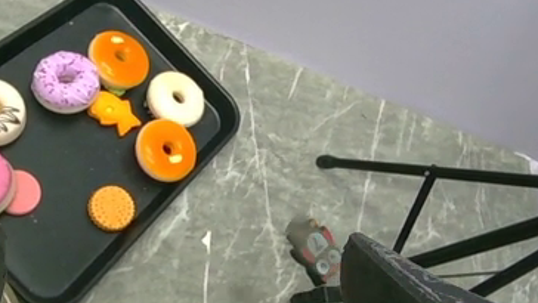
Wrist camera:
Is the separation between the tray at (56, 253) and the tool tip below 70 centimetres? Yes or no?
Yes.
